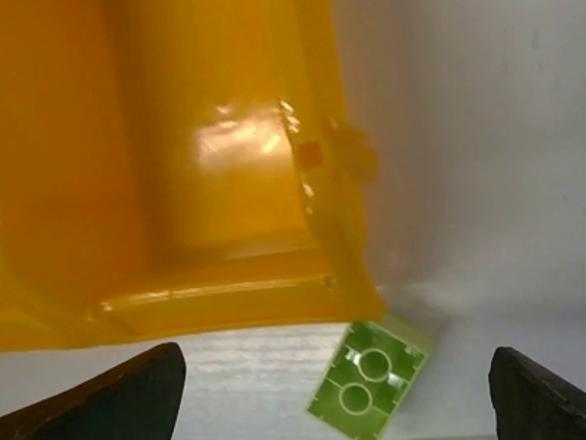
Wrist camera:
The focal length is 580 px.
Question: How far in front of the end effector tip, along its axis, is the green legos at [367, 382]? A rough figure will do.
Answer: Roughly 3 centimetres.

